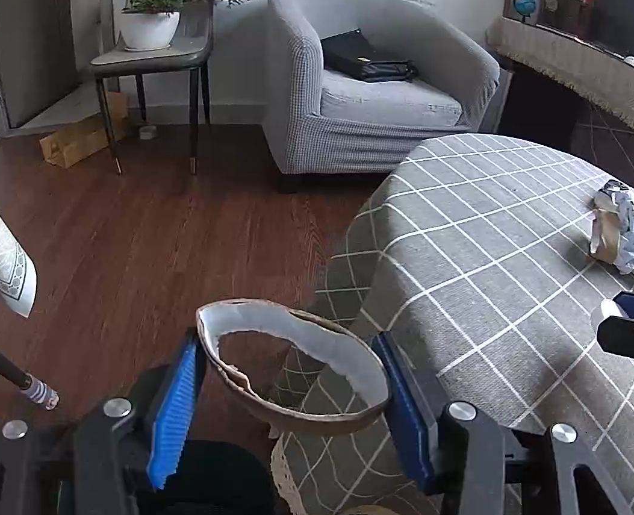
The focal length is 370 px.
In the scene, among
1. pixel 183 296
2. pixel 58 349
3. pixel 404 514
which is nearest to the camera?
pixel 404 514

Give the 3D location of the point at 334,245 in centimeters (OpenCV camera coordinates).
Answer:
(4.8, -3.3, 102.3)

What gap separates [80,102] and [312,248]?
189.8 cm

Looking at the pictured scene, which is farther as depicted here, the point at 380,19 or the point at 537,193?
the point at 380,19

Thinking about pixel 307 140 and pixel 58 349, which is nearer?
pixel 58 349

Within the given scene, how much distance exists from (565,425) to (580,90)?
4.451 ft

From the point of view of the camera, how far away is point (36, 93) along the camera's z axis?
1634 mm

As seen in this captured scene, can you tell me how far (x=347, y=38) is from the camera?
3.981 ft

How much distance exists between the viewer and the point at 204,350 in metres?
0.105

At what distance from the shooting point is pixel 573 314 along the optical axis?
18.6 cm

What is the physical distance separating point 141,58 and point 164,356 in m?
0.909

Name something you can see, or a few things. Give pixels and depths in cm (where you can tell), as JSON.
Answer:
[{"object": "round table", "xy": [520, 266], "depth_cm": 21.5}, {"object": "torn brown paper ring", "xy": [291, 374]}]

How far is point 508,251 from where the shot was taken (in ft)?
0.738

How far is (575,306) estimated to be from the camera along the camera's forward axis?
192mm

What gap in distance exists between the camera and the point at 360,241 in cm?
31.3

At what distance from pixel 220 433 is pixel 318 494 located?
44.6 centimetres

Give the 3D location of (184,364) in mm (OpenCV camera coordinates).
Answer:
(-36, 29, 94)

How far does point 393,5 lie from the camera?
1192 millimetres
